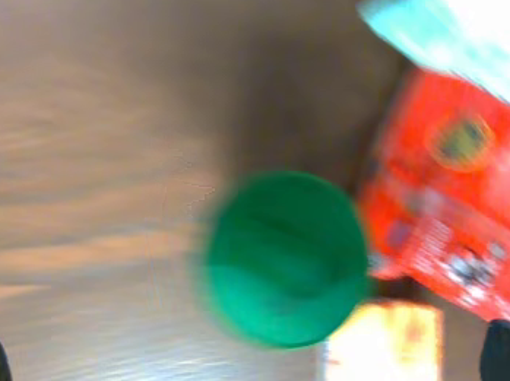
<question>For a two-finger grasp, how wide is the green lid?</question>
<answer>60 mm</answer>
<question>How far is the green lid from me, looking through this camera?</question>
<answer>173 mm</answer>
